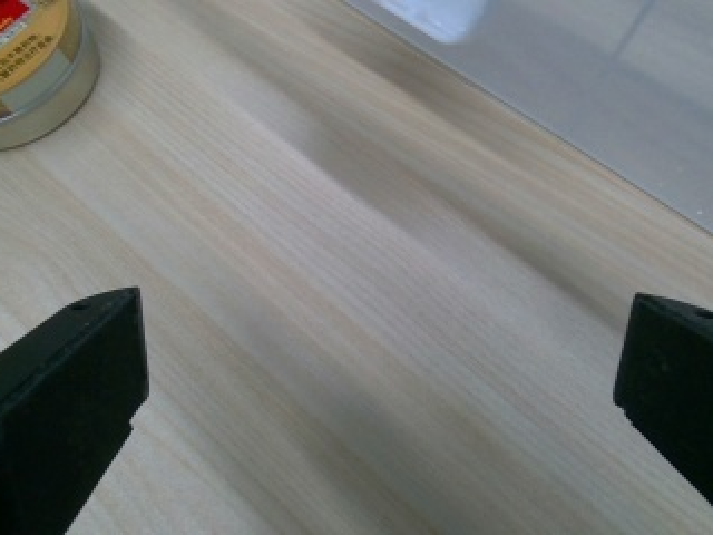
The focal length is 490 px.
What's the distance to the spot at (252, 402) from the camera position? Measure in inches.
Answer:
5.4 inches.
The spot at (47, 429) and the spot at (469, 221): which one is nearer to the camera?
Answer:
The spot at (47, 429).
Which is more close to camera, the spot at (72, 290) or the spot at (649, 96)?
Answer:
The spot at (72, 290).
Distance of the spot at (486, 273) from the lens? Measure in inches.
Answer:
6.0 inches.
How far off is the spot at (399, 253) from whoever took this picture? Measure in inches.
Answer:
6.1 inches.
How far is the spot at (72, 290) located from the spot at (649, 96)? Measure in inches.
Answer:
8.1 inches.
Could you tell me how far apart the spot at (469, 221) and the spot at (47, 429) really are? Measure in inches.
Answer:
5.1 inches.
